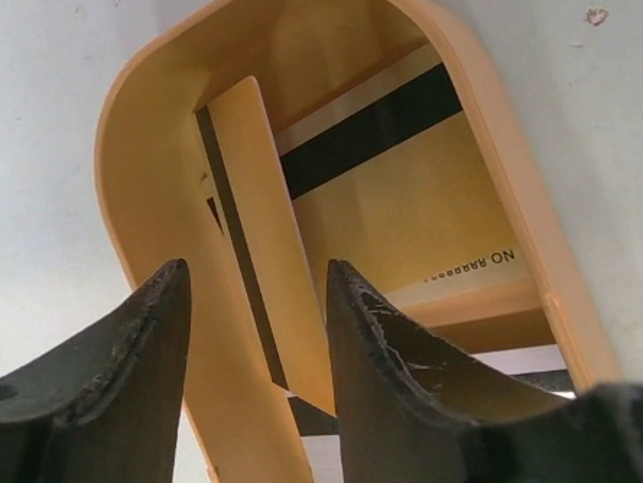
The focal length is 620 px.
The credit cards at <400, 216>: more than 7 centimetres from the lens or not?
Yes
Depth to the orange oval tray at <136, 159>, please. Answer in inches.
6.6 inches
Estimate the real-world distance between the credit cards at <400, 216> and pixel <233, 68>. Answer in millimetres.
60 millimetres
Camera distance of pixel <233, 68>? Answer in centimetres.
16.4 centimetres
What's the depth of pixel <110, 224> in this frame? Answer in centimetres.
16.4 centimetres
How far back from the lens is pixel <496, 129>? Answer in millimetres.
134 millimetres
